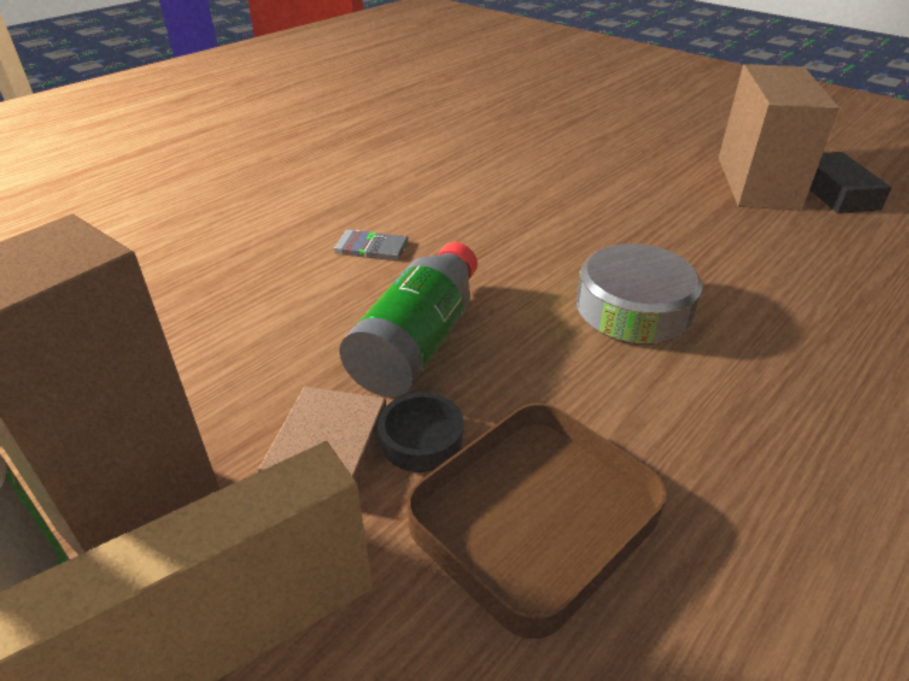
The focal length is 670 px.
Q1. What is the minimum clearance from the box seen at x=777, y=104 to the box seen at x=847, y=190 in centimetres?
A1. 1 cm

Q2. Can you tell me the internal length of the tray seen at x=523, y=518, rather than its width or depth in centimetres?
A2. 11 cm

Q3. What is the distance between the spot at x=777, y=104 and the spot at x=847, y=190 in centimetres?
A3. 11 cm

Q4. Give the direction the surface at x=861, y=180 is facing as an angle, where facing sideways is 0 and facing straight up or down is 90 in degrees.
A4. 90°

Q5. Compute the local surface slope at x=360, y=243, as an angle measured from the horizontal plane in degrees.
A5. 2°

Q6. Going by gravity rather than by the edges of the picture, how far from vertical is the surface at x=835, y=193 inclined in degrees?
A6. 1°

